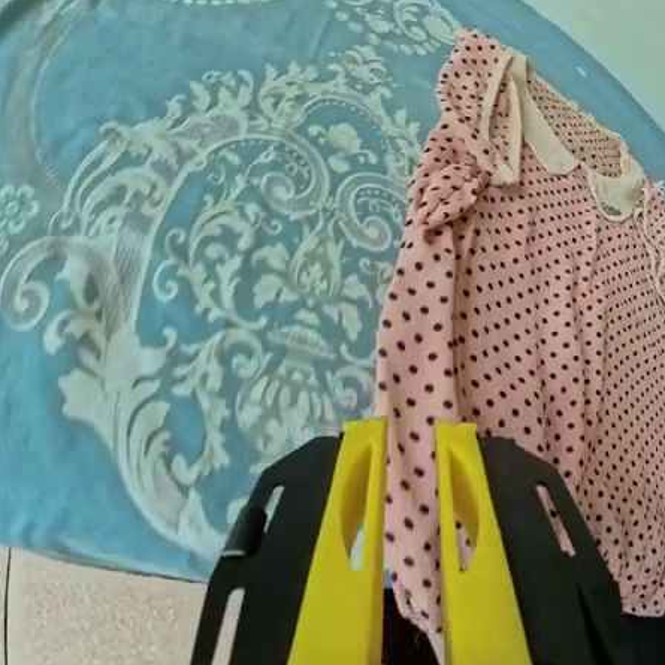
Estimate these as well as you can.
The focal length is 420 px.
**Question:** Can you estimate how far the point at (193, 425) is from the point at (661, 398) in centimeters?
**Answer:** 58.7 centimeters.

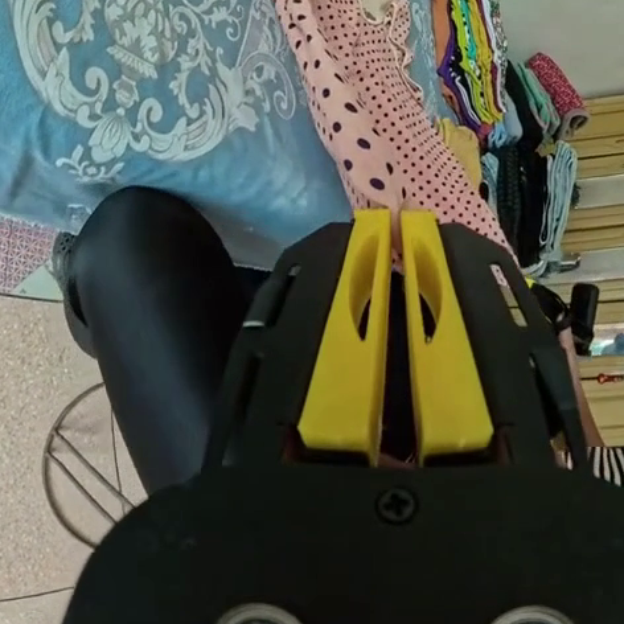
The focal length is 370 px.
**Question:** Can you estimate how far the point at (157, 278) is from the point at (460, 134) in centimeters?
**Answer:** 105.8 centimeters.

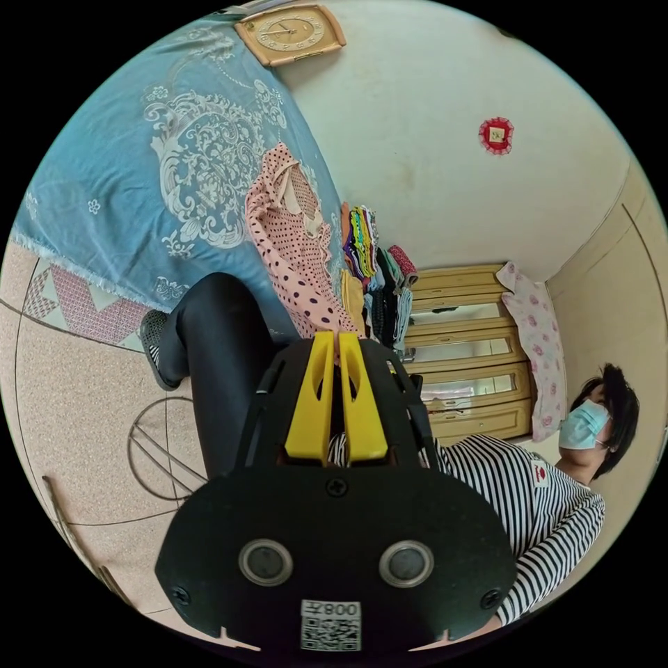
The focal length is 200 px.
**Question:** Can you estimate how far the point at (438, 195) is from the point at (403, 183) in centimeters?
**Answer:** 32.1 centimeters.

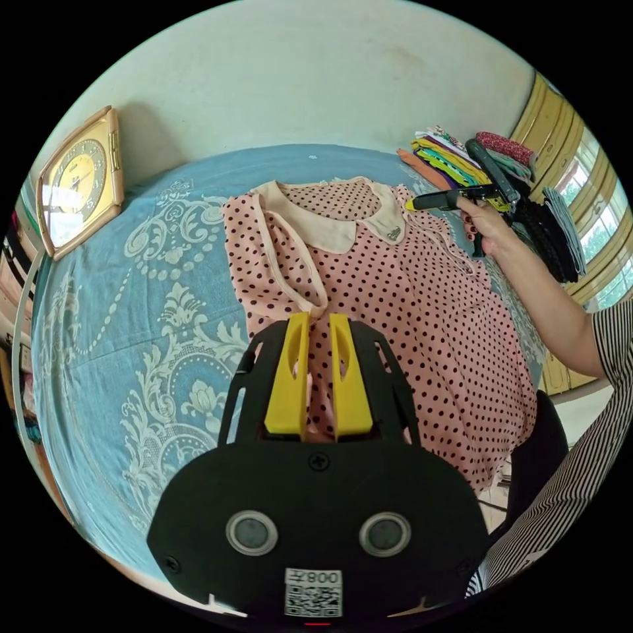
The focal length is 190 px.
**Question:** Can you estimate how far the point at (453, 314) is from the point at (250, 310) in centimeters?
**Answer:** 34.4 centimeters.

